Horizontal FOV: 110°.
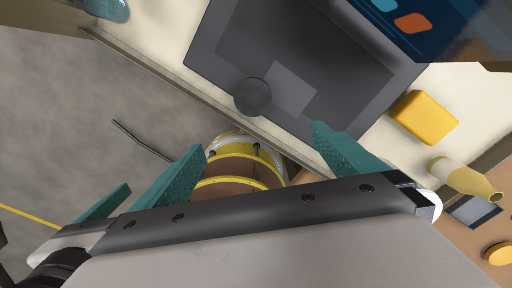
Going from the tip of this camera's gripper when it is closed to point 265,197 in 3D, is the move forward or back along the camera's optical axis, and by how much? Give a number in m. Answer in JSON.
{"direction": "back", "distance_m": 0.115}

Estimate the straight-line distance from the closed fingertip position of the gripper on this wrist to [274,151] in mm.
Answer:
1045

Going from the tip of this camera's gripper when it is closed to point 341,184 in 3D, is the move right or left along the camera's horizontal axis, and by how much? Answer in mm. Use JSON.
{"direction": "right", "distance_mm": 32}

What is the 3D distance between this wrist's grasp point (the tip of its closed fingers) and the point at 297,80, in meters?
0.281

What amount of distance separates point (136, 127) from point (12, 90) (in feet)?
2.794

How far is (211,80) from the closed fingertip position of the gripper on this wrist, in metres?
0.289

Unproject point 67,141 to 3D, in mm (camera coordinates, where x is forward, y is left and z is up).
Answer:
(1420, 1474, 20)

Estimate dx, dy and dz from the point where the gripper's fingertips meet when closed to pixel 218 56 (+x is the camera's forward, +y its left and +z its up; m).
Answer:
(0.209, 0.082, 0.190)

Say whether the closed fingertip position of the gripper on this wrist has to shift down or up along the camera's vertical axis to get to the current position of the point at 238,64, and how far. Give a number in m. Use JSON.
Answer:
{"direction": "up", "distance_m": 0.174}

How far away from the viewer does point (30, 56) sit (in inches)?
46.67

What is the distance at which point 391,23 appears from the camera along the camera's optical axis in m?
0.314

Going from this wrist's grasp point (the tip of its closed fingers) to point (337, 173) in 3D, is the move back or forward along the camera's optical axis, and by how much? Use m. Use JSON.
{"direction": "back", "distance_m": 0.063}

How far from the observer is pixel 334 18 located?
0.364m

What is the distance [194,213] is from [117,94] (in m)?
1.574

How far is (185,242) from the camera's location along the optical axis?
61 mm

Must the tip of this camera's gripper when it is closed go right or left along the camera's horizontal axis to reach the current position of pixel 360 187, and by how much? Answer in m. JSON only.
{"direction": "right", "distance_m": 0.037}

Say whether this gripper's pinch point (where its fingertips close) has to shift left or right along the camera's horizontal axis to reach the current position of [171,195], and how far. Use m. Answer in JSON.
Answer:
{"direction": "left", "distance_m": 0.057}

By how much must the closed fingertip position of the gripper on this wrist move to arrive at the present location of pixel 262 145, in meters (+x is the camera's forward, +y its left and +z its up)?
(1.005, -0.042, -0.010)

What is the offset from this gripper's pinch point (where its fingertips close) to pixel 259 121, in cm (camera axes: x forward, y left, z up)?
(28.7, -0.8, 5.8)

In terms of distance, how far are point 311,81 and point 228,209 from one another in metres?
0.404
